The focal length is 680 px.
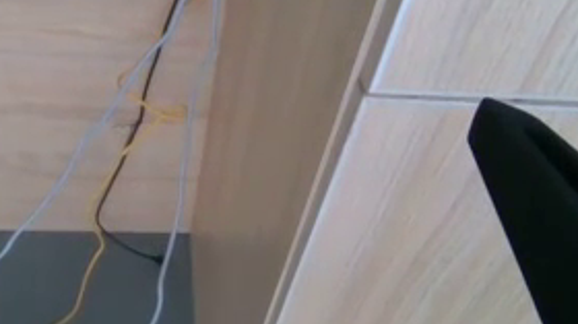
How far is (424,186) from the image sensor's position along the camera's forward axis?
504 millimetres

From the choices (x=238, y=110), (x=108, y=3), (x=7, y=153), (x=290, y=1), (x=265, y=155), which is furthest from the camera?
(x=7, y=153)

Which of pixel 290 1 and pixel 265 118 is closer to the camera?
pixel 290 1

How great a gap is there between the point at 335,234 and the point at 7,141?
28.39 inches

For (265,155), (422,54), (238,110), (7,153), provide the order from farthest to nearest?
(7,153), (238,110), (265,155), (422,54)

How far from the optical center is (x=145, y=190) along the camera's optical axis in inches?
46.93

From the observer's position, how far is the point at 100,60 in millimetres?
973

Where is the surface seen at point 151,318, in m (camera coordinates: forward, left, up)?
(1.179, 0.233, -0.272)

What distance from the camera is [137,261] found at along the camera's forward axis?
4.061 ft

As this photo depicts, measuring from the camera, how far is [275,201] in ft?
2.01

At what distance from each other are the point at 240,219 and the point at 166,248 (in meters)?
0.52

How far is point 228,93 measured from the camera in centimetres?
88.1

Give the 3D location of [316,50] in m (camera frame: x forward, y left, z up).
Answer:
(0.498, -0.019, 0.076)

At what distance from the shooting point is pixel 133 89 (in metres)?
1.02

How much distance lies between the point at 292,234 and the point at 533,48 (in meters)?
0.23

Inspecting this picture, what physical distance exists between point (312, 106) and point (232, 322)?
39.6 centimetres

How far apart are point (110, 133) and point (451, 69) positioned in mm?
752

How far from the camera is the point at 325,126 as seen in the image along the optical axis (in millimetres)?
476

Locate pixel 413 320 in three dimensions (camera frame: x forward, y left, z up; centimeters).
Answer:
(64.2, -10.6, -14.0)

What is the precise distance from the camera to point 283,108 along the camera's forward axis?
596 millimetres

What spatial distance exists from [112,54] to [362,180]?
1.917 ft

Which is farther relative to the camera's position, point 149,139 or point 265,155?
point 149,139

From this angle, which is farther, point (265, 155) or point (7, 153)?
point (7, 153)
